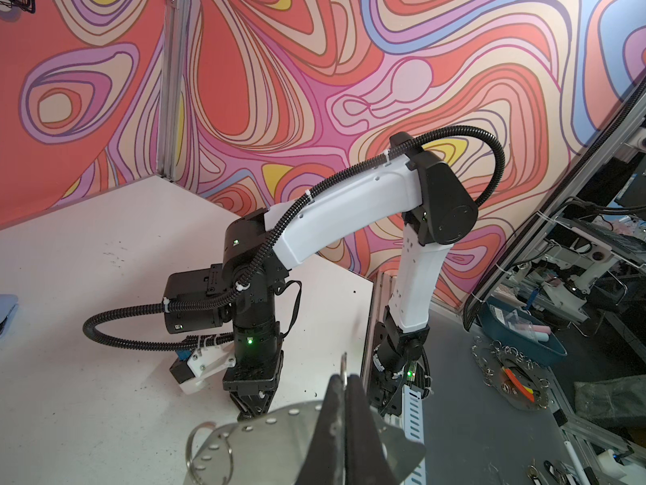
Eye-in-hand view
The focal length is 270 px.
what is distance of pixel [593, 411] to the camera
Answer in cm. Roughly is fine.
About 175 cm.
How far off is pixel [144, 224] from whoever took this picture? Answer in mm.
Its depth is about 669 mm.
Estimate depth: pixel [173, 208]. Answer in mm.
Maybe 750 mm.
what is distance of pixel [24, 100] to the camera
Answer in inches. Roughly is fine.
That's 20 in.
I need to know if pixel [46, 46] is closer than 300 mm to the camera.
No
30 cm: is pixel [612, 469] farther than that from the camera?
Yes
